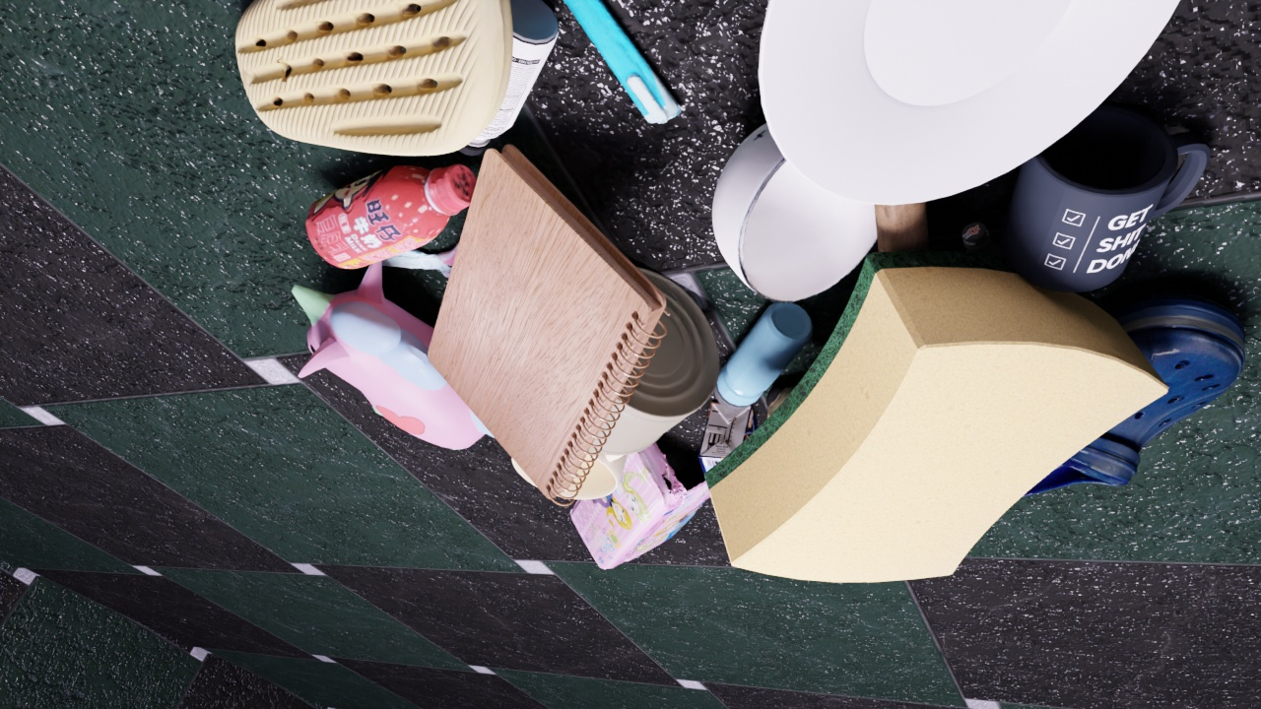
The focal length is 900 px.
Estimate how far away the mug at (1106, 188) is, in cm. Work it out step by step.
Endpoints: (1152, 120), (1020, 275)
Physical span ≈ 11.3 cm
Span in pixels = √((1152 − 1020)² + (275 − 120)²) = 204 px
Depth = focal length × physical span / span in pixels = 900 × 11.3 / 204 = 49.9 cm
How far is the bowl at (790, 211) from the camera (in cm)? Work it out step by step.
Endpoints: (722, 169), (855, 267)
Physical span ≈ 9.9 cm
Span in pixels = √((855 − 722)² + (267 − 169)²) = 165 px
Depth = focal length × physical span / span in pixels = 900 × 9.9 / 165 = 54.0 cm
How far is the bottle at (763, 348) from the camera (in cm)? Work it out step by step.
Endpoints: (801, 307), (721, 402)
Physical span ≈ 10.0 cm
Span in pixels = √((801 − 721)² + (402 − 307)²) = 124 px
Depth = focal length × physical span / span in pixels = 900 × 10.0 / 124 = 72.6 cm
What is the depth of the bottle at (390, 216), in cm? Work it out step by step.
Endpoints: (308, 239), (475, 178)
Physical span ≈ 12.8 cm
Span in pixels = √((475 − 308)² + (239 − 178)²) = 178 px
Depth = focal length × physical span / span in pixels = 900 × 12.8 / 178 = 64.7 cm
